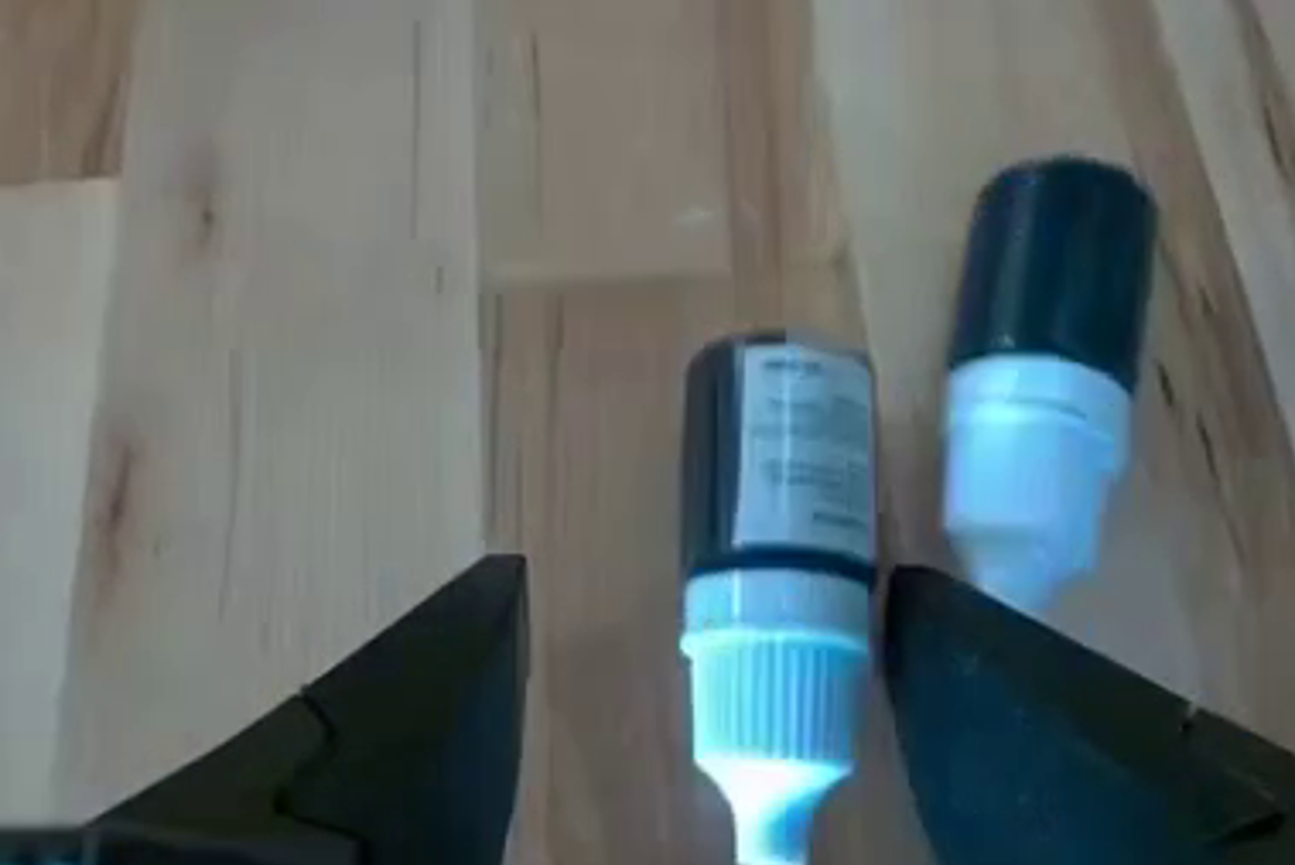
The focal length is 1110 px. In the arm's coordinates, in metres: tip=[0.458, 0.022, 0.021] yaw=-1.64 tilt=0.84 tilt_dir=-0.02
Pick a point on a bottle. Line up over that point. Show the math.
Bottle: at (777, 405)
Spot straight below the gripper: (731, 619)
Gap right in the image ≈ 0.005 m
Gap up in the image ≈ 0.014 m
Image right, in the arm's axes = (cos(yaw), sin(yaw)) = (cos(-1.64), sin(-1.64)) = (-0.069, -0.998)
Image up, in the arm's axes = (-sin(yaw), cos(yaw)) = (0.998, -0.069)
Move = gap right * image right + gap up * image up = 0.005 * (-0.069, -0.998) + 0.014 * (0.998, -0.069) = (0.014, -0.006) m
Goal = tip + move = (0.458, 0.022) + (0.014, -0.006) = (0.472, 0.016) m
Length of the move = sqrt(0.014^2 + (-0.006)^2) = 0.015 m
Lined up to begin with (within 0.02 m)? 0.015 < 0.02, so yes
